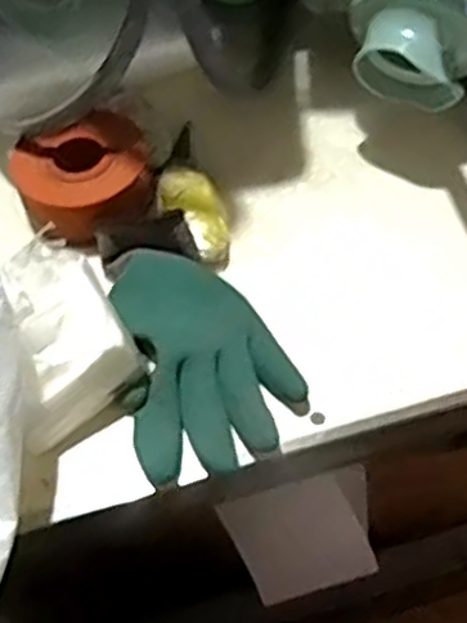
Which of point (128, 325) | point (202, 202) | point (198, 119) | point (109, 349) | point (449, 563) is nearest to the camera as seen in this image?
point (109, 349)

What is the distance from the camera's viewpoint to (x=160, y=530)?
983mm

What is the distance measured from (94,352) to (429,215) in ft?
0.915

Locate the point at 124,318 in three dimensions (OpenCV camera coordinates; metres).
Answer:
(-0.073, 0.005, 0.553)

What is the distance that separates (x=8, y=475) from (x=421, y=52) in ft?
1.266

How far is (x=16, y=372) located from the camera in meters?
0.450

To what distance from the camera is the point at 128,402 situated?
0.528 m

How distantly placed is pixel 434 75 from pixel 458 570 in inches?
23.07

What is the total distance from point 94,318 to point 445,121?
0.338m

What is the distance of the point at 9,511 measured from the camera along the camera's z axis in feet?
1.430

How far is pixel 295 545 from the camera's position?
0.739 meters

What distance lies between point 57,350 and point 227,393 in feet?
0.358

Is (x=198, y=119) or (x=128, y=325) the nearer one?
(x=128, y=325)

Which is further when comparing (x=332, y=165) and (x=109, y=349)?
(x=332, y=165)

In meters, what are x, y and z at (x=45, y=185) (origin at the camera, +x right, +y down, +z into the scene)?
(-0.135, -0.090, 0.593)

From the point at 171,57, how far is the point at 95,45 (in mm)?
66

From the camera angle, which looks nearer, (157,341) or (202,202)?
(157,341)

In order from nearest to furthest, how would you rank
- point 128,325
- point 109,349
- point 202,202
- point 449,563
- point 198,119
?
point 109,349 → point 128,325 → point 202,202 → point 198,119 → point 449,563

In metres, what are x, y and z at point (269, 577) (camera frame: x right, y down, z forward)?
(0.032, 0.236, 0.735)

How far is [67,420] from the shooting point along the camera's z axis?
49.8 centimetres

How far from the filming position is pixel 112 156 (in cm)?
60.2

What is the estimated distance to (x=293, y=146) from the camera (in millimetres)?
665

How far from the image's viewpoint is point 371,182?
2.103ft
